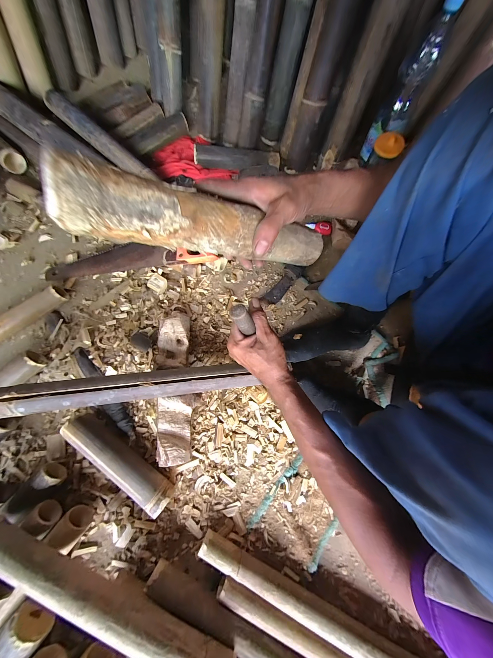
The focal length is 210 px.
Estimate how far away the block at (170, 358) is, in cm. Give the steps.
Opposite edges: (174, 313), (175, 466)
Actual size ≈ 36.5 cm
Apparent size = sqrt((175 - 174)^2 + (466 - 313)^2) = 153 px
Distance from the camera = focal length * actual size / apparent size = 210 * 36.5 / 153 = 50.1 cm
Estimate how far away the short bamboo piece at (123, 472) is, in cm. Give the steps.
Opposite edges: (68, 420), (165, 508)
Actual size ≈ 28.1 cm
Apparent size = sqrt((165 - 68)^2 + (508 - 420)^2) = 131 px
Distance from the camera = focal length * actual size / apparent size = 210 * 28.1 / 131 = 45.0 cm
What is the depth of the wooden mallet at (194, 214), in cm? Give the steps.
Opposite edges: (40, 180), (316, 261)
Actual size ≈ 34.8 cm
Apparent size = sqrt((316 - 40)^2 + (261 - 180)^2) = 288 px
Distance from the camera = focal length * actual size / apparent size = 210 * 34.8 / 288 = 25.4 cm
